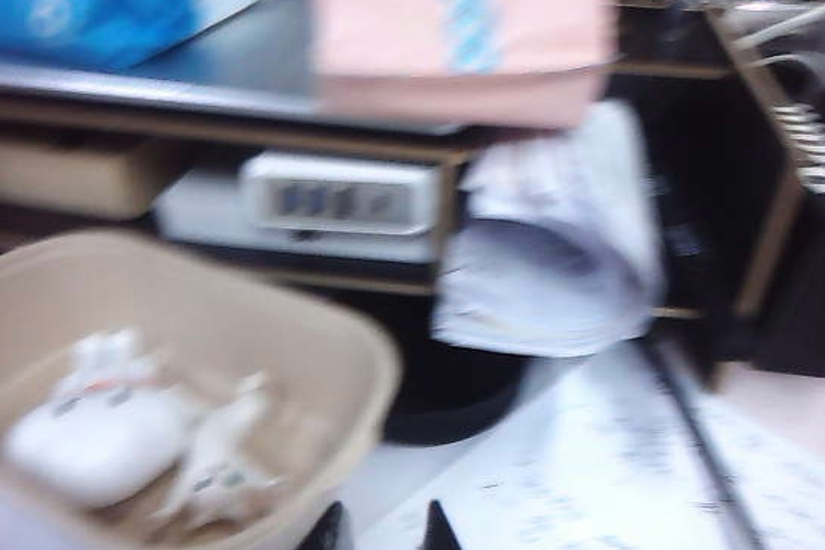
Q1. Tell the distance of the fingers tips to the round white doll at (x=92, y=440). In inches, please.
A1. around 7.1 inches

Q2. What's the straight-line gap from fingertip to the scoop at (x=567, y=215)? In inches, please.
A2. not in view

